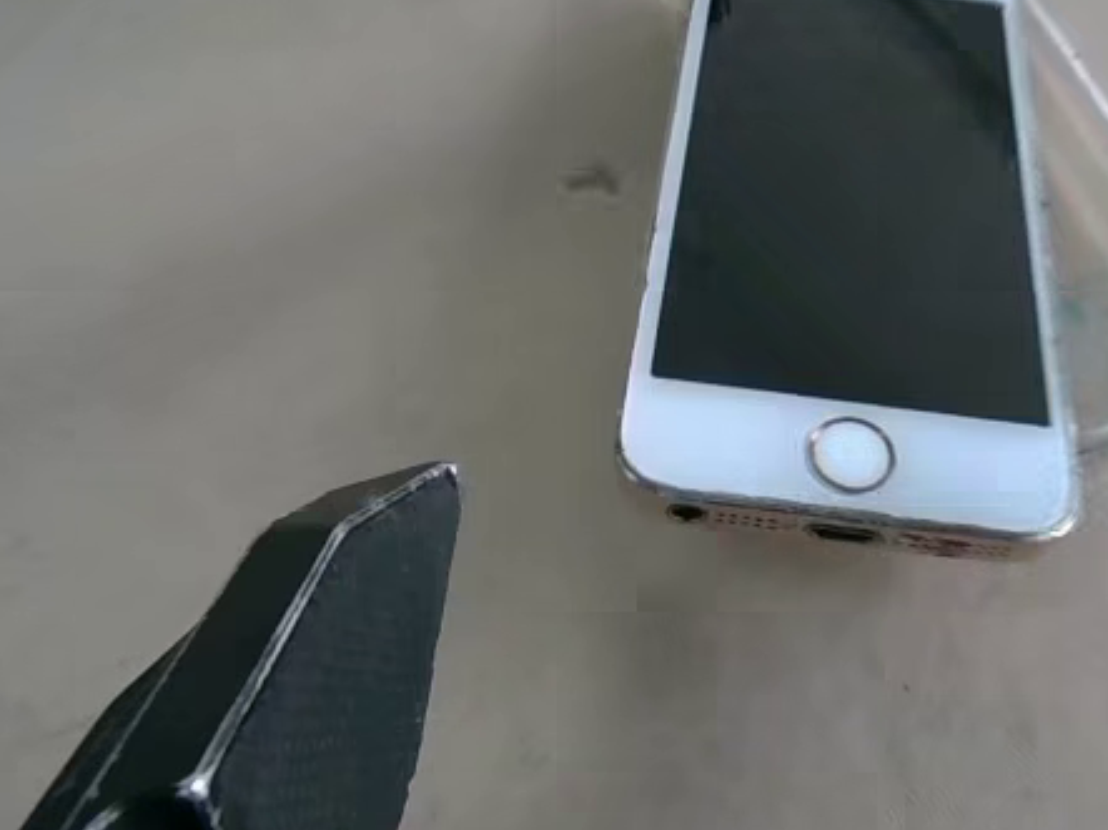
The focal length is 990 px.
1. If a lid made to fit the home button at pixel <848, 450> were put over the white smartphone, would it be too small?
yes
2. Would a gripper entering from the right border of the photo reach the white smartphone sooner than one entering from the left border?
yes
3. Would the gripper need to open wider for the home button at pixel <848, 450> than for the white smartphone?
no
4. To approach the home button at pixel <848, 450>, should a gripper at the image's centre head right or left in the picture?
right
